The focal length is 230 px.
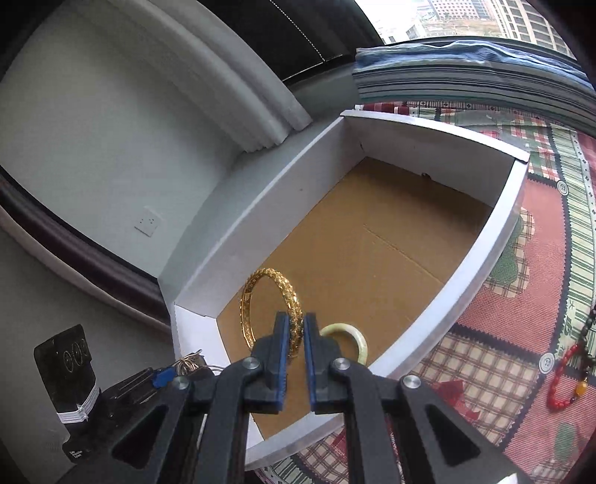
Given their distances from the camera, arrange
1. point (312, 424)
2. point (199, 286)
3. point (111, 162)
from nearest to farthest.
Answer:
point (312, 424) < point (199, 286) < point (111, 162)

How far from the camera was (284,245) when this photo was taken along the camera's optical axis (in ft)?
1.36

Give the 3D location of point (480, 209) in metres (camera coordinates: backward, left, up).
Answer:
(-0.222, -0.245, 0.063)

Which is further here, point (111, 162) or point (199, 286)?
point (111, 162)

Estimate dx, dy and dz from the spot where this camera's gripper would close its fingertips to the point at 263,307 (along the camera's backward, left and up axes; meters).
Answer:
(-0.244, 0.053, -0.048)

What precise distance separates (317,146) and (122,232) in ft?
2.57

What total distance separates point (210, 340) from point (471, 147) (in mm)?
488

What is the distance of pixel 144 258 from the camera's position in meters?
0.78

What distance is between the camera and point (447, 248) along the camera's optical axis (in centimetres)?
23.5

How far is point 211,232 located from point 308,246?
1.345ft

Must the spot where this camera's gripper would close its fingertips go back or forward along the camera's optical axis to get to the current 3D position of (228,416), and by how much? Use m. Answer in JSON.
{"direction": "back", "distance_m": 0.077}

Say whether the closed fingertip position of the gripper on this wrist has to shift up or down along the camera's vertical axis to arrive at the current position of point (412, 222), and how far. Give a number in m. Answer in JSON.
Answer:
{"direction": "up", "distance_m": 0.084}

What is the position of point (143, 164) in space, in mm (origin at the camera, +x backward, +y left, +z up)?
(-664, 564, 347)

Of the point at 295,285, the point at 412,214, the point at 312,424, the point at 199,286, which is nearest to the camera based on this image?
the point at 312,424

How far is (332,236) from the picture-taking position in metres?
0.36

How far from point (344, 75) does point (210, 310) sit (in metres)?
0.66

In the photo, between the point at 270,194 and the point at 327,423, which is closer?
the point at 327,423

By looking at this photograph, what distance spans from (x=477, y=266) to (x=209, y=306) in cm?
42.6

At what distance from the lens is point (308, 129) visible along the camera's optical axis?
2.095 ft

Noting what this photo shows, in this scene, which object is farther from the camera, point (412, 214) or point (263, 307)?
point (263, 307)

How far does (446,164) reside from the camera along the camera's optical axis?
0.23 m

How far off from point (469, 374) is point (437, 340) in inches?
2.22

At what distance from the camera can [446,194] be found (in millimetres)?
264

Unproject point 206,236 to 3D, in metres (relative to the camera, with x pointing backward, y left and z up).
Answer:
(-0.681, 0.275, 0.064)

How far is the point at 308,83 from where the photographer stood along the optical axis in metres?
0.56

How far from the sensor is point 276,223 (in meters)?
0.40

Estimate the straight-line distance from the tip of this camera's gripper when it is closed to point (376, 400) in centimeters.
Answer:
7.6
